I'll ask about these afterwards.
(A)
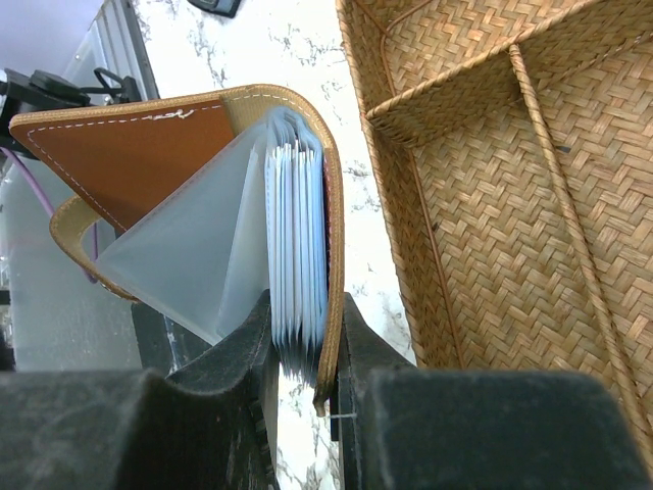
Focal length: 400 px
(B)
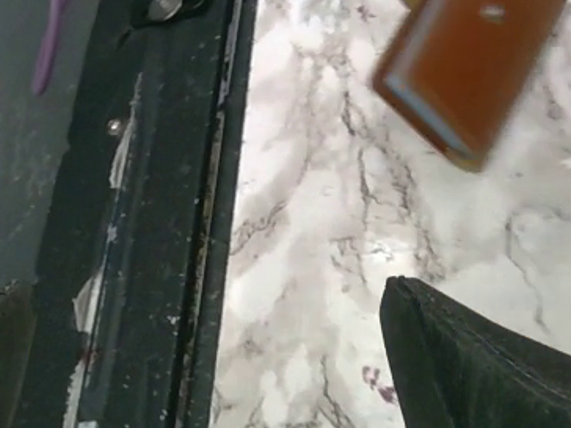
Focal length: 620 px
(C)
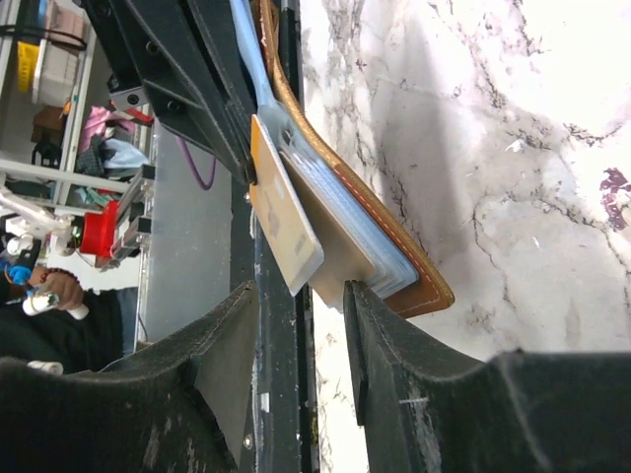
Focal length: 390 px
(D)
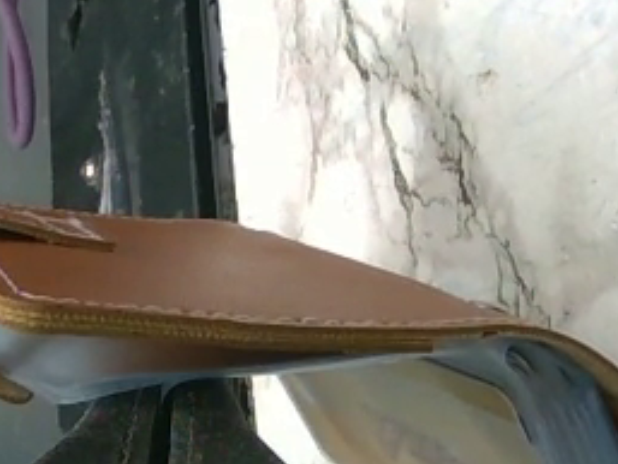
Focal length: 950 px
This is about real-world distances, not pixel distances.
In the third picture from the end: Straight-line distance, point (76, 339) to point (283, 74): 207 mm.
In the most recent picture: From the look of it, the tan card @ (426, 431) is 196 mm from the camera.
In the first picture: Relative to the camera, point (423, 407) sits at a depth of 32 mm.
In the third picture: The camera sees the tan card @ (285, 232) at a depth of 150 mm.
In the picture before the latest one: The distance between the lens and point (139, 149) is 1950 mm.
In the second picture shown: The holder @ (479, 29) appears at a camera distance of 266 mm.
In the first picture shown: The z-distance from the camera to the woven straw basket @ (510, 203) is 238 mm.
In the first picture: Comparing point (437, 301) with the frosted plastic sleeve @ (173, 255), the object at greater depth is point (437, 301).
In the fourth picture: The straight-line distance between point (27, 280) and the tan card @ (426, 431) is 101 mm.
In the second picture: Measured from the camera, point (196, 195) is 377 mm away.
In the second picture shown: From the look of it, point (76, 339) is 367 mm from the camera.
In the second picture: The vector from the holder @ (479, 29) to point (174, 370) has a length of 229 mm.
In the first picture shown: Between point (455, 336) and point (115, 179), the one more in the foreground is point (115, 179).
